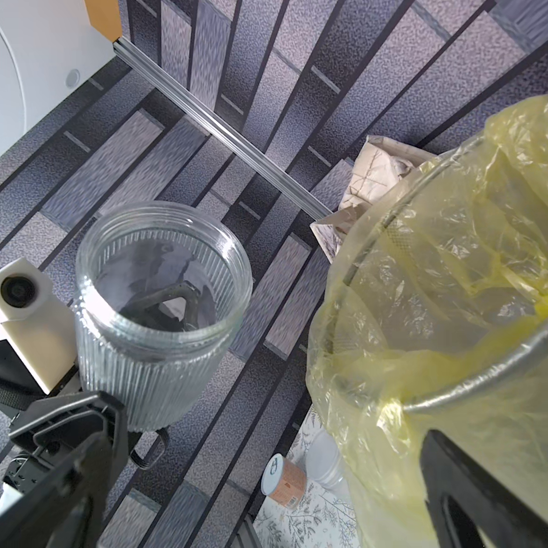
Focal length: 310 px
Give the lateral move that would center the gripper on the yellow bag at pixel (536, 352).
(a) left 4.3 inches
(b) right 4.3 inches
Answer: b
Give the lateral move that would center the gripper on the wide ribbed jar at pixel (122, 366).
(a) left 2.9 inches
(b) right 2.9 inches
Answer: a
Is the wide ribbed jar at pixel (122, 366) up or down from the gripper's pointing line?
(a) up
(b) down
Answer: b
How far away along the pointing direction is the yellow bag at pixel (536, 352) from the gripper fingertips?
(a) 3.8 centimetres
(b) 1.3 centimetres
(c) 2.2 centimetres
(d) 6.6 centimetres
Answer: a
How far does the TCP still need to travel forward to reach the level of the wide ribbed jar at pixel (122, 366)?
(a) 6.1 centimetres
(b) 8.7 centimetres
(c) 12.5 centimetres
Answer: a
